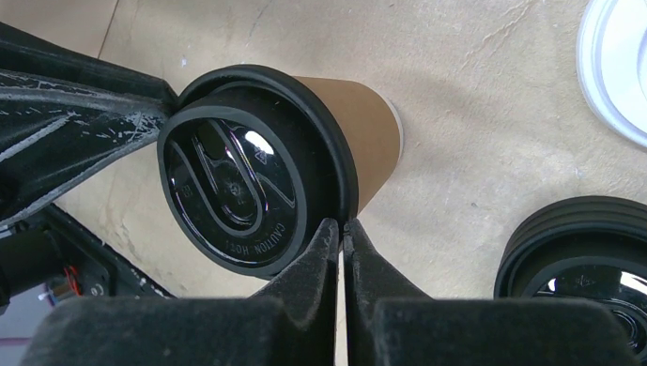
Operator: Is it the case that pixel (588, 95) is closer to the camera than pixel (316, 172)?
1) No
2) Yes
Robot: 1)
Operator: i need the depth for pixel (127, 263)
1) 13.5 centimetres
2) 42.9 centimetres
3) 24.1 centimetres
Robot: 2)
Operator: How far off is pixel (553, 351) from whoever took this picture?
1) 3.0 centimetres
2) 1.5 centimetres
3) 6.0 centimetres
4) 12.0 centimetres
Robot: 1)
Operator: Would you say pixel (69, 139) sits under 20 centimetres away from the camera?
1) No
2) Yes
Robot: 2)
